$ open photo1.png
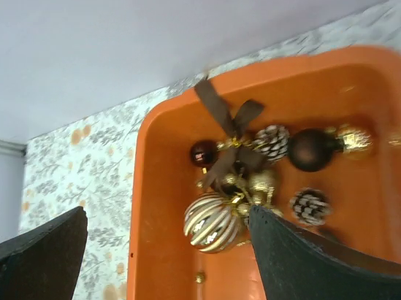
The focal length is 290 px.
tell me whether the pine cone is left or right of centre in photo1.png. right
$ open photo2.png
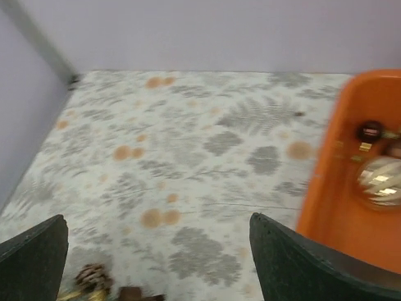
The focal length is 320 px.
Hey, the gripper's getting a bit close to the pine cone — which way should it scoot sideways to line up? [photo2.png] left
